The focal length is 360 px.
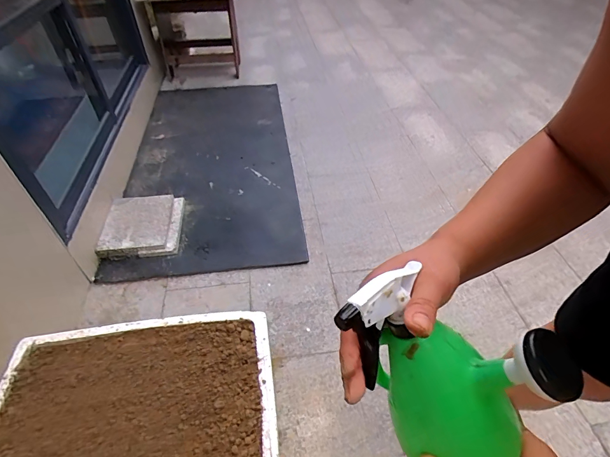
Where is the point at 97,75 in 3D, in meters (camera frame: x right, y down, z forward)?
(-1.352, -0.996, 2.309)

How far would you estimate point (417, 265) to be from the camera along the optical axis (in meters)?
0.29

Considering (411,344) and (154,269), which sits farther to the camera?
(154,269)

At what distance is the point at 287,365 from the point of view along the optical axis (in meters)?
1.08

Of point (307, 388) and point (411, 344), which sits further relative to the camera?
point (307, 388)

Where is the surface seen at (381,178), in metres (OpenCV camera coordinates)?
(0.381, -0.248, 1.788)

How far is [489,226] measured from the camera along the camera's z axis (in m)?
0.34

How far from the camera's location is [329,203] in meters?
1.64

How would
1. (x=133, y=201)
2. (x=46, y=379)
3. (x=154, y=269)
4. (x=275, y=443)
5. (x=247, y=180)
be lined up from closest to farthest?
1. (x=275, y=443)
2. (x=46, y=379)
3. (x=154, y=269)
4. (x=133, y=201)
5. (x=247, y=180)

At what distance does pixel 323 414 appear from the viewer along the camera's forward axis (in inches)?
38.71

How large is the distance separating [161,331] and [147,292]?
464 millimetres

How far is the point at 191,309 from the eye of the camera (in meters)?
1.23

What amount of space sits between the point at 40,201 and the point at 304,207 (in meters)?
0.98

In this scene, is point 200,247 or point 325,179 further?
point 325,179

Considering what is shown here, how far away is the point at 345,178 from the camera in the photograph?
5.846ft

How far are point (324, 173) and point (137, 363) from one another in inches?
50.21

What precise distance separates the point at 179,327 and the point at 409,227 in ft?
3.35

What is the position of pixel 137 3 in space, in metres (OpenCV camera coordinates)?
(-1.052, -1.415, 2.245)

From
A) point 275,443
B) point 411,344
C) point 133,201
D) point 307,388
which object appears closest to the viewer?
point 411,344

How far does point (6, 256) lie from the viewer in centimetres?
113.0

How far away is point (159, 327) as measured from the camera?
871 mm

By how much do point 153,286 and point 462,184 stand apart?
1451mm

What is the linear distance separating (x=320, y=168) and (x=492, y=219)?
155.1 centimetres
